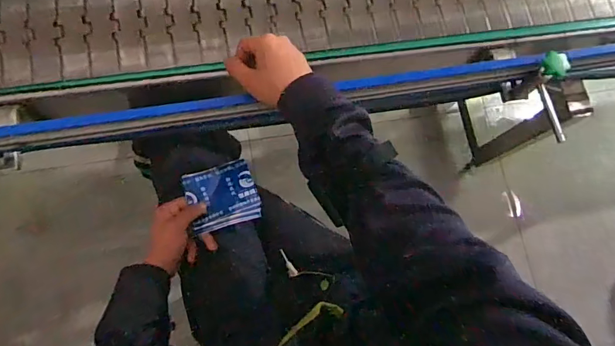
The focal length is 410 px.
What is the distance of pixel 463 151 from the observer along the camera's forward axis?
1351 millimetres

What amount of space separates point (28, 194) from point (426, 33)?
4.027 ft

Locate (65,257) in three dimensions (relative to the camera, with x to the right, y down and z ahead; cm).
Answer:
(-75.9, 26.4, 129.7)

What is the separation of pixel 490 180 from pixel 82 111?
1250mm

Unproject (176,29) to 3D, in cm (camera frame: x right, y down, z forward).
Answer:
(-19.8, -21.6, 62.3)

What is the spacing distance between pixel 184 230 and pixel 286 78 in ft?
0.85

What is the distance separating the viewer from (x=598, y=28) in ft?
2.41

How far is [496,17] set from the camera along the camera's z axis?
0.70 metres

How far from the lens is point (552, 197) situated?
56.38 inches

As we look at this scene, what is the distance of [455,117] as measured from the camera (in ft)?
4.41

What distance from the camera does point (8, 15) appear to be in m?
0.61

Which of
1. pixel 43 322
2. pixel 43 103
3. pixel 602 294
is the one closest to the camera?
pixel 43 103

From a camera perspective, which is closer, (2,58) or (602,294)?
(2,58)

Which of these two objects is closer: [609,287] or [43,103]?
[43,103]

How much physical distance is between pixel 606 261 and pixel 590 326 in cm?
26.5

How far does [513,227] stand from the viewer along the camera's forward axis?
1.35 m

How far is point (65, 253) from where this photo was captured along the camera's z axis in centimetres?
129.6

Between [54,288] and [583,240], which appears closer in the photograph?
[54,288]

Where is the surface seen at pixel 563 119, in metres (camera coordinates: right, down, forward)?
(0.542, -0.113, 0.873)

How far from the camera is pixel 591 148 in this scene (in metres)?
1.48

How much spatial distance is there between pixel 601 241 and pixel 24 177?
1.93 m

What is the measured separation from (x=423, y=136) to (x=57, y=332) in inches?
51.66

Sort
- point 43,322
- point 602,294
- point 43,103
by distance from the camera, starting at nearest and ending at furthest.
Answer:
point 43,103 < point 43,322 < point 602,294
